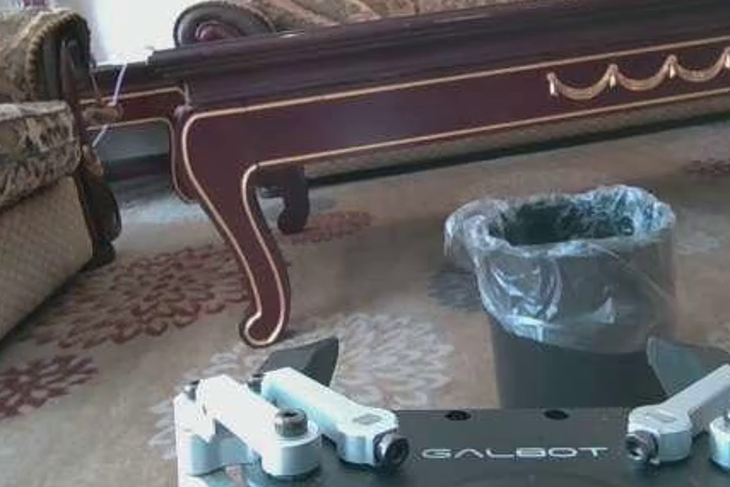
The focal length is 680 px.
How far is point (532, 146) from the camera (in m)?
2.442
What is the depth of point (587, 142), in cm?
249.2
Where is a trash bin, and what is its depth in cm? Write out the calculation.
Position in the image: (566, 275)
Edge pixels: (479, 295), (674, 295)
Span in the image = 674 - 479 = 195 px
Physical span ≈ 20.6 cm
Distance = focal length · physical span / span in the image = 680 · 20.6 / 195 = 71.8 cm
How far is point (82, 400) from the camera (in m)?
1.058
